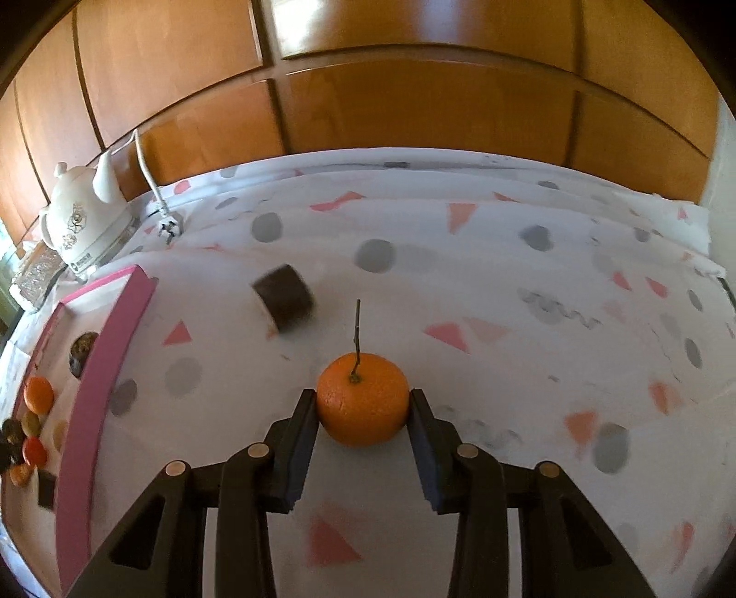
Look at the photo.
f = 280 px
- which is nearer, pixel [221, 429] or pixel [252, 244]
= pixel [221, 429]
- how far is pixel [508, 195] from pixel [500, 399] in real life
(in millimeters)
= 225
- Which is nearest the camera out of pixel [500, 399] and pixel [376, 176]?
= pixel [500, 399]
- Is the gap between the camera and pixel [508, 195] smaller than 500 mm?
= Yes.
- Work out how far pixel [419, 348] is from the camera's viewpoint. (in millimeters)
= 154
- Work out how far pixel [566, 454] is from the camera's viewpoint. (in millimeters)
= 103
